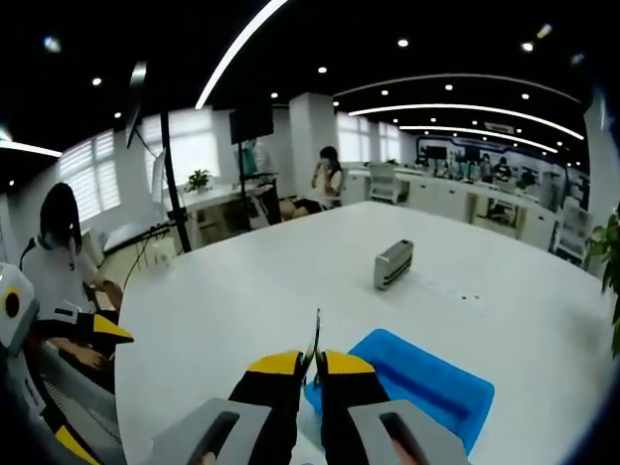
Input: Please report the distance between the lens and the point at 218,316.
A) 0.327 meters
B) 0.120 meters
C) 0.198 meters
Output: A)
Input: Compute the depth of the blue container seen at 417,387 in camera coordinates.
A) 0.050 meters
B) 0.093 meters
C) 0.313 meters
D) 0.170 meters
Output: D)
Input: Guess how far the point at 208,413 is from the lens.
A) 0.063 meters
B) 0.025 meters
C) 0.100 meters
D) 0.040 meters
Output: D)
